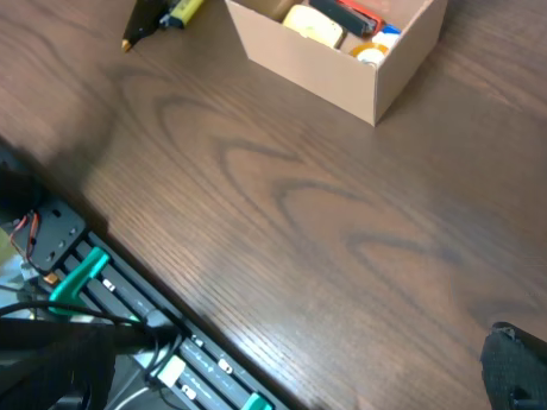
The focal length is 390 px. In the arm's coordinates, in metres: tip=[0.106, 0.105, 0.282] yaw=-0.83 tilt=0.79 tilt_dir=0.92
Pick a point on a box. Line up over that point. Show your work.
Box: at (358, 84)
Spot straight below the gripper: (346, 353)
Gap right in the picture: about 0.025 m
Gap up in the picture: about 0.259 m
Picture right, in the arm's axes = (cos(yaw), sin(yaw)) = (cos(-0.83), sin(-0.83)) = (0.675, -0.738)
Picture up, in the arm's axes = (-sin(yaw), cos(yaw)) = (0.738, 0.675)
Move = gap right * picture right + gap up * picture up = 0.025 * (0.675, -0.738) + 0.259 * (0.738, 0.675) = (0.208, 0.156) m
Target = tip + move = (0.106, 0.105) + (0.208, 0.156) = (0.314, 0.261) m
Length of the move = sqrt(0.208^2 + 0.156^2) = 0.260 m
Lined up to begin with (within 0.02 m)? 0.260 >= 0.02, so no
